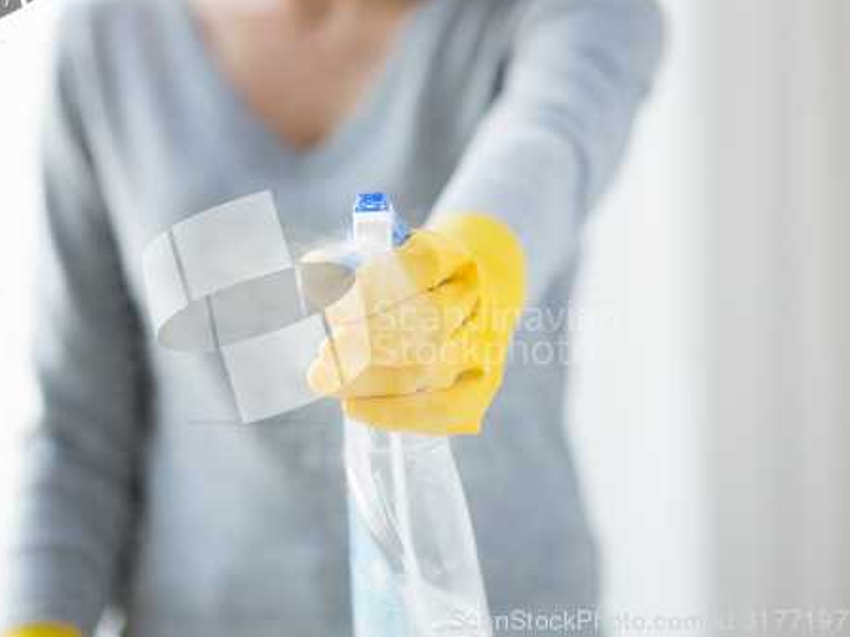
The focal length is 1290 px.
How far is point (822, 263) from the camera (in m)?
0.90
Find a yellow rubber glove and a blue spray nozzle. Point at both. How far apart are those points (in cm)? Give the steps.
Yellow rubber glove: at (423, 328), depth: about 67.1 cm
Blue spray nozzle: at (367, 213), depth: about 64.3 cm
Offset across the image: about 6.4 cm
Depth offset = 67.1 - 64.3 = 2.8 cm
Total distance = sqrt(offset across the image^2 + depth offset^2) = sqrt(6.4^2 + 2.8^2) = 7.0 cm
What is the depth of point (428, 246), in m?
0.67
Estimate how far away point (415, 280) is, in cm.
66.1
